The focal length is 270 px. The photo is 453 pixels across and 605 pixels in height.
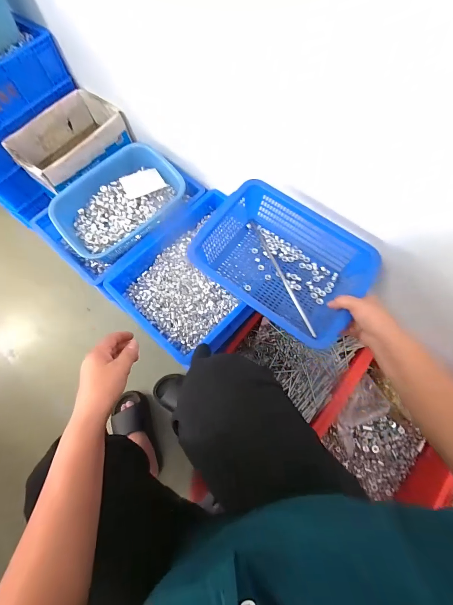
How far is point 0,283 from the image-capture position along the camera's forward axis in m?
1.18

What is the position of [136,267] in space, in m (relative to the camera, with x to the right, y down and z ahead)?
(-0.250, -0.098, 0.753)

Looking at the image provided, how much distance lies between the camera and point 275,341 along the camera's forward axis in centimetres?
77.0

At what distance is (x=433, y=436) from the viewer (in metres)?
0.36

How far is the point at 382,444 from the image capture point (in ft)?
2.56

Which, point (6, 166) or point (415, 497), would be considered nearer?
point (415, 497)

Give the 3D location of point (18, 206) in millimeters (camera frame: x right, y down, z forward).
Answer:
(-710, -328, 922)

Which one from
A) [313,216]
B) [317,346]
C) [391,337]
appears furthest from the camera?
[313,216]

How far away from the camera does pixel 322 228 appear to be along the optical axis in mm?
537

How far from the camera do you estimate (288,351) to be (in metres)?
0.75

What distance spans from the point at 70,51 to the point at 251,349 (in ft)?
3.30

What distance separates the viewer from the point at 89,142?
2.532ft

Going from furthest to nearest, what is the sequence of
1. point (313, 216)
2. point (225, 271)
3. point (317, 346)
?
1. point (225, 271)
2. point (313, 216)
3. point (317, 346)

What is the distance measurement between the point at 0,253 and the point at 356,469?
5.168ft

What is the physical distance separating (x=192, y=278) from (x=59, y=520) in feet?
1.68

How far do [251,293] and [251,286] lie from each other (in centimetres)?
1.7

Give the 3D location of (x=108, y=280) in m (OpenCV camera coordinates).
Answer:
(-0.296, -0.055, 0.679)

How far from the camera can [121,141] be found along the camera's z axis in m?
0.83

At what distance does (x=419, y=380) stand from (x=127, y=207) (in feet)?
2.52

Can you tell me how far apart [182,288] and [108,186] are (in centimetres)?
40.3

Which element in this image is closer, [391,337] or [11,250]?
[391,337]

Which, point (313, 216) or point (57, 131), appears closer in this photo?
point (313, 216)

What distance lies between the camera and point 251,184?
55.2 cm
